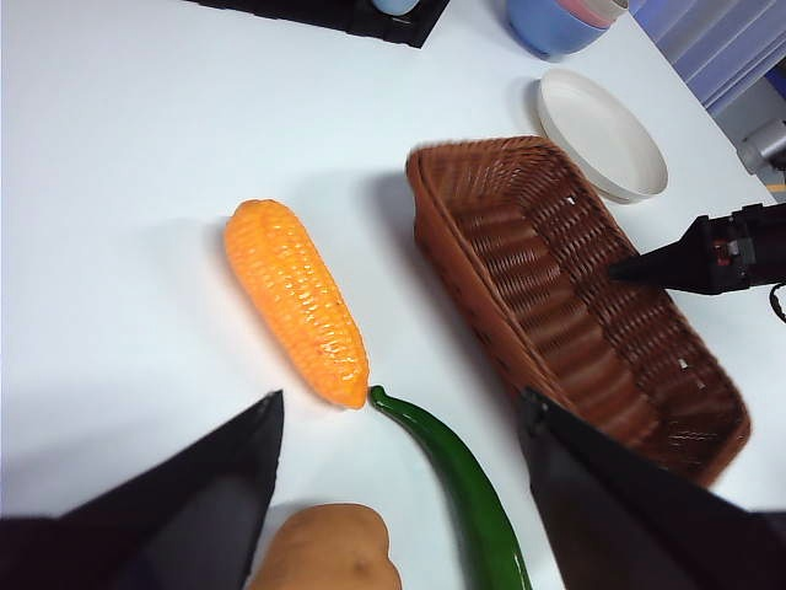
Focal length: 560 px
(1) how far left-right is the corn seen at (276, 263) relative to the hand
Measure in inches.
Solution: 3 inches left
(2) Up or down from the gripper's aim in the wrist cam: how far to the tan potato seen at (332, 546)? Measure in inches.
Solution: 4 inches down
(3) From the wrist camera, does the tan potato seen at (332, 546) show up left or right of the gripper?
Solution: left
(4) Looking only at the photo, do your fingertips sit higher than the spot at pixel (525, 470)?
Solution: yes
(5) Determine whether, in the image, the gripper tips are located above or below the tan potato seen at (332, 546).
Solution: above
